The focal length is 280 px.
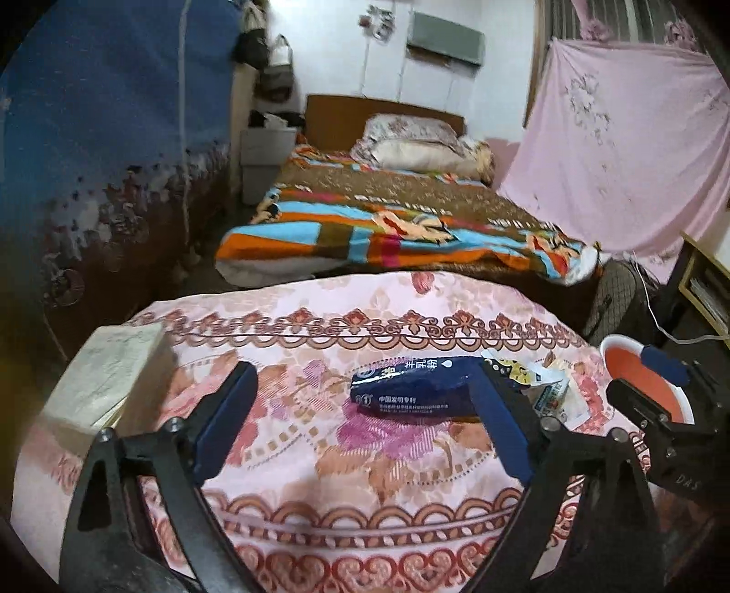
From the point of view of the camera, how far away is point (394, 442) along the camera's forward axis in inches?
6.04

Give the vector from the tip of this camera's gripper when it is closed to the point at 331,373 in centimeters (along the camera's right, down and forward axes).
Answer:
(-2.0, 2.4, 6.5)

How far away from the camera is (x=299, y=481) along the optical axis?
125mm

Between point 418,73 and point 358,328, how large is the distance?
8.682ft

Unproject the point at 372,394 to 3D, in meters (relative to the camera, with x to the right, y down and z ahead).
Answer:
(0.008, 0.066, 0.170)

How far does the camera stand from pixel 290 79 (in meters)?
1.81

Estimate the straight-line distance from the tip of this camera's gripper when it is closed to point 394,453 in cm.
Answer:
6.6

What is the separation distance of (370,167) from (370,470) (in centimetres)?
184.4

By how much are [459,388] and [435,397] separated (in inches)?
0.63

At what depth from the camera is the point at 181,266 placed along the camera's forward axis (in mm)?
1013

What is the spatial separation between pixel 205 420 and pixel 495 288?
0.998 feet

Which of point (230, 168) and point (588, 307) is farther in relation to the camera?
point (230, 168)

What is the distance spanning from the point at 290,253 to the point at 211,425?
47.7 centimetres

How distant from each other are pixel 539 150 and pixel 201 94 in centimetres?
185.3

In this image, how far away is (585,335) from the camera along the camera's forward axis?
2.438ft

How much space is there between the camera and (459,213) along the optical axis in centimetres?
107.6

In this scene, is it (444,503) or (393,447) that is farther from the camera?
(393,447)

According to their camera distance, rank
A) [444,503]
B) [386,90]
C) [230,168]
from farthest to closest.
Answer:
[386,90] > [230,168] > [444,503]

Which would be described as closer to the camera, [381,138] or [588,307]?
[588,307]

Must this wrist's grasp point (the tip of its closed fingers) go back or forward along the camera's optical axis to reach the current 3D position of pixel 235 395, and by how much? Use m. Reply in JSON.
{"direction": "back", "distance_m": 0.041}

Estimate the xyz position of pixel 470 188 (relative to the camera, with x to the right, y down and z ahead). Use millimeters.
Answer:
(698, -648, 1593)

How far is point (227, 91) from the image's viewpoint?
1.19 m

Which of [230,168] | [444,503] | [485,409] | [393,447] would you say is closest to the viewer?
[485,409]

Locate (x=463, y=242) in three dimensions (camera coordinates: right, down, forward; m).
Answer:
(0.269, -0.124, 0.686)

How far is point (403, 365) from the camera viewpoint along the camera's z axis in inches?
6.98

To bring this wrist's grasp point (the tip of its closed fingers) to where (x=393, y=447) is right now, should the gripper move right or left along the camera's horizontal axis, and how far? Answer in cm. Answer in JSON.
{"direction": "right", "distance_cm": 2.0}

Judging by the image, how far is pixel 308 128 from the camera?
2.05 meters
